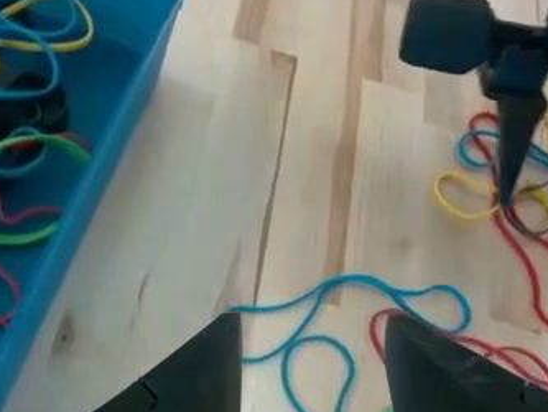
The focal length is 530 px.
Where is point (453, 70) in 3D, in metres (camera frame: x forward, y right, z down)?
(0.258, 0.085, -0.064)

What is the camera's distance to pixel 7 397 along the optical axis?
0.214m

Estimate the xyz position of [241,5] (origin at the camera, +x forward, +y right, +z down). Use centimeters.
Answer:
(34.8, -2.1, -12.7)

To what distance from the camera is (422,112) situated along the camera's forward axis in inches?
13.71

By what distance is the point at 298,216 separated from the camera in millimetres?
292

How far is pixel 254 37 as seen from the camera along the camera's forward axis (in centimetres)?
34.0

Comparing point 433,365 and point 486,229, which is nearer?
point 433,365

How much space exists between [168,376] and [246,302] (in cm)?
19.1

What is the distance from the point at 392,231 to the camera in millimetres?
303

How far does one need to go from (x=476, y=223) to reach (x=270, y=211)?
0.127 meters

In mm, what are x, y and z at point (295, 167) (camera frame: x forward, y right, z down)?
(305, 12, -21)

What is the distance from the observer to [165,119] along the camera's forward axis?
0.298 m

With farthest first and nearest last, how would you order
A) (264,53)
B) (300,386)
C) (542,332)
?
(264,53) → (542,332) → (300,386)

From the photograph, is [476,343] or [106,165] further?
[476,343]

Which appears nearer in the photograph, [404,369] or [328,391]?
[404,369]

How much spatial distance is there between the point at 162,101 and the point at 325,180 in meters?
0.102

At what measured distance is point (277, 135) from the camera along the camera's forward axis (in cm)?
31.2

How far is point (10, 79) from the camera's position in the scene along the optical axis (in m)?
0.247

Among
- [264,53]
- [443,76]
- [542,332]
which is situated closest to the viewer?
[542,332]

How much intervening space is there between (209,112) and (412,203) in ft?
0.422

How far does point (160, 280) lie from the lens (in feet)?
0.843

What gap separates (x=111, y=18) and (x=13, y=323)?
19.0 cm

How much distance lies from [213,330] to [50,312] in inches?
6.76
